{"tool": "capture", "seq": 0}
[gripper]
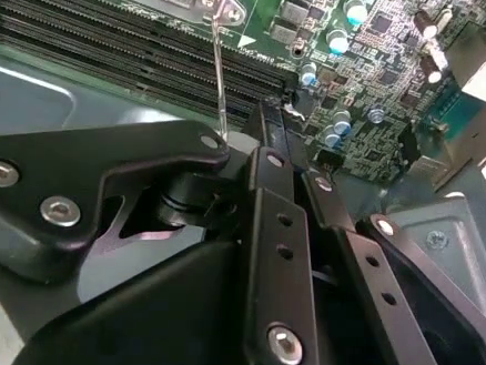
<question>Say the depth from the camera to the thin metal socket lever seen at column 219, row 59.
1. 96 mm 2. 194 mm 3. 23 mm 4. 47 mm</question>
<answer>2.</answer>
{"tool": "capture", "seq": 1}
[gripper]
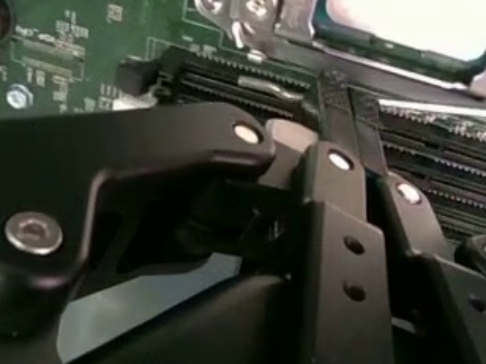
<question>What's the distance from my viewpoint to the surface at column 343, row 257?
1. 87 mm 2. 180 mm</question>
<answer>1.</answer>
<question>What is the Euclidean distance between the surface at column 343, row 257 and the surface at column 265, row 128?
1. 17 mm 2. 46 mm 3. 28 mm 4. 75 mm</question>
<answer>2.</answer>
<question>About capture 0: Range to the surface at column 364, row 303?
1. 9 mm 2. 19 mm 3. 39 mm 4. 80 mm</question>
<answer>4.</answer>
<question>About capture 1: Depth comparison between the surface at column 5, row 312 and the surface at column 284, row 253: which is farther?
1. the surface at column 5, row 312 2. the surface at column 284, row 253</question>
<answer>2.</answer>
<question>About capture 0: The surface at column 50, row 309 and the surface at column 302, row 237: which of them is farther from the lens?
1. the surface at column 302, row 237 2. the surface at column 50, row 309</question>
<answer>1.</answer>
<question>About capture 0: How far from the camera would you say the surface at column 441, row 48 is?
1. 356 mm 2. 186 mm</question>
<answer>2.</answer>
